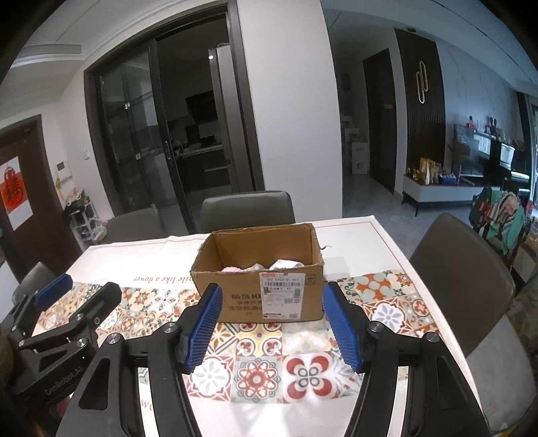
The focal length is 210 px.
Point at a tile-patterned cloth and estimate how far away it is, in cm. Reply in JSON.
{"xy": [268, 363], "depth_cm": 32.2}
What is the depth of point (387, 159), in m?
2.53
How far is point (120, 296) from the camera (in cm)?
11.7
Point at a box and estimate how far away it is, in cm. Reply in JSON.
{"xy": [247, 302], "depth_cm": 36.4}
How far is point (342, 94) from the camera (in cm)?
317.4
